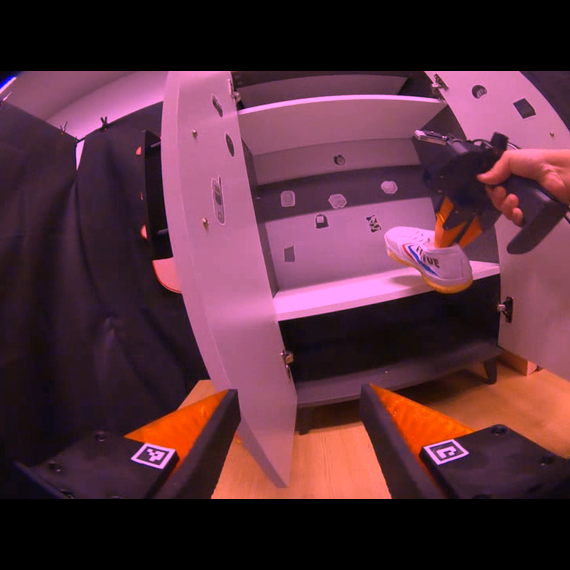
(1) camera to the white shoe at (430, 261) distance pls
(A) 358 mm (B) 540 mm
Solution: A
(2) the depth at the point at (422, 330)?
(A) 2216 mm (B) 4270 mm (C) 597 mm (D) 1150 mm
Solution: C
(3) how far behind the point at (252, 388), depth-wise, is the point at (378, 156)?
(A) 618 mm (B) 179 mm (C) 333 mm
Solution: C
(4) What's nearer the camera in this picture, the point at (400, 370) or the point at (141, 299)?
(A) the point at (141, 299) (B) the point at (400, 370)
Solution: B
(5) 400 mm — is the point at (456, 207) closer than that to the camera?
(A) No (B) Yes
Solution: B
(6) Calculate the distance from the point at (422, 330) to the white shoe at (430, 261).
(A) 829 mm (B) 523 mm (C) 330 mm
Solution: C
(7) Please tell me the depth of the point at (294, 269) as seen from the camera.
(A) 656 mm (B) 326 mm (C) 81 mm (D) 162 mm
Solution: A
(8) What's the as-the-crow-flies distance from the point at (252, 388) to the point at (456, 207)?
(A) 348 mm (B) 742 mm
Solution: A
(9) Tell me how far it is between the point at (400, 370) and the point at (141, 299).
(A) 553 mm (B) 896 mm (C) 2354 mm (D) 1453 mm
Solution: B
